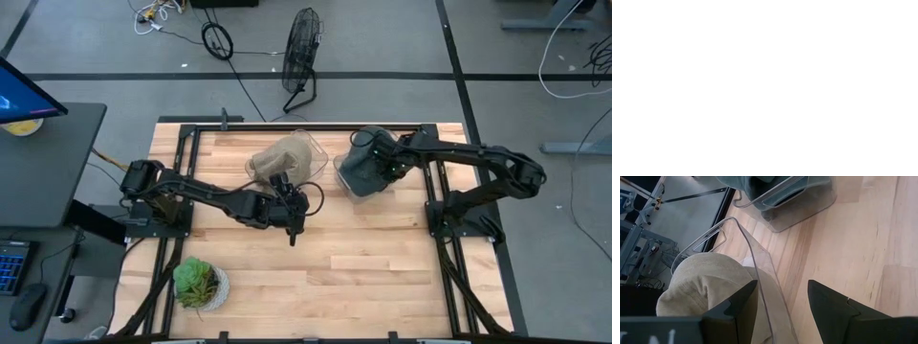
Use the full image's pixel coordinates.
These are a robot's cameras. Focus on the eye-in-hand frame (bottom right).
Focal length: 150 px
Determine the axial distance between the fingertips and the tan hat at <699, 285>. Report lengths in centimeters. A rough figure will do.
Approx. 6 cm
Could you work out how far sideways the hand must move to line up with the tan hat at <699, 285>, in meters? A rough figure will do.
Left 0.09 m
